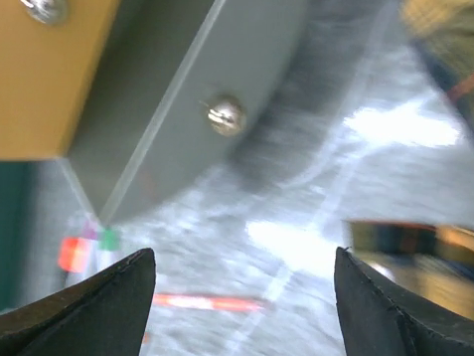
- Project the fingertip-to-chrome knob seen at (x=227, y=117) vector onto the approach axis: how long is it?
- Around 0.100 metres.
- Is the gripper pointing at the chrome knob seen at (x=227, y=117) tightly enough, meaning within 0.04 metres?
- Yep.
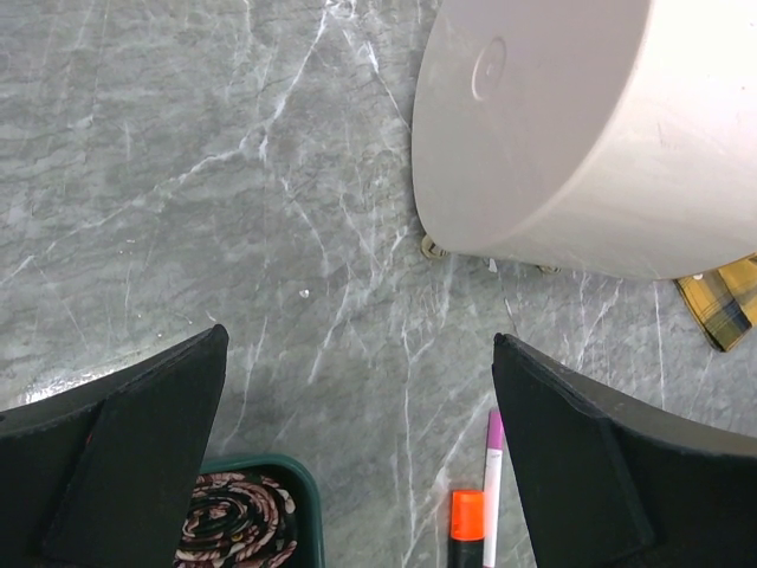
- Project the fingertip-to-pink pen seen at (x=495, y=440) vector onto the approach axis: how long is it?
- Around 0.064 metres.
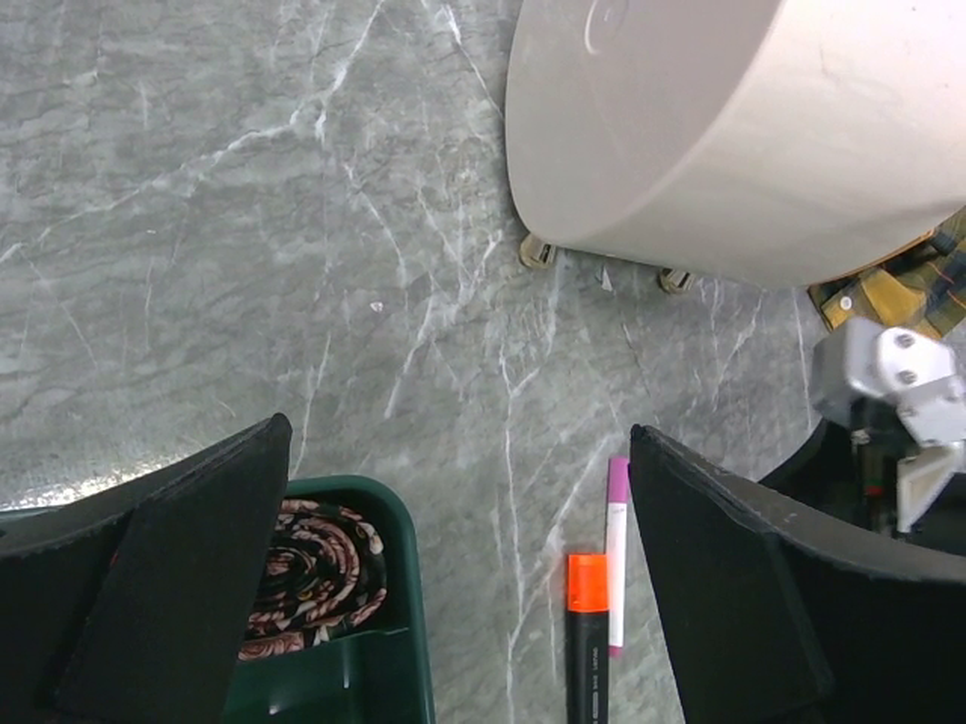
- Project the fingertip-to-marker seen at (x=589, y=614) vector onto the approach axis: how long is it?
- Around 0.027 metres.
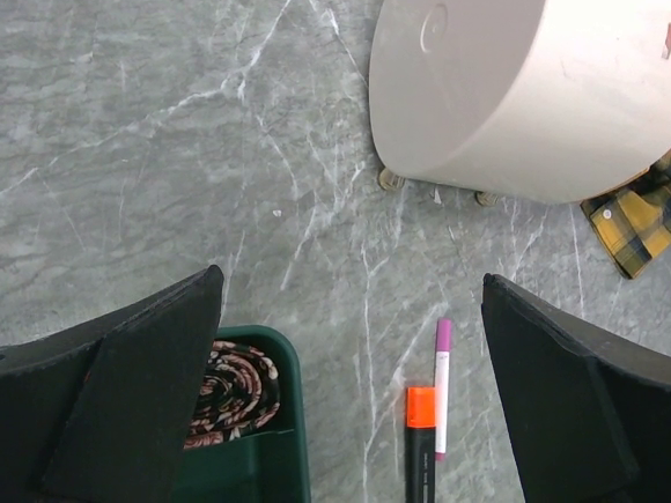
- Project the fingertip-to-marker seen at (x=445, y=324) vector onto the approach axis: how long is it?
- Around 0.124 metres.
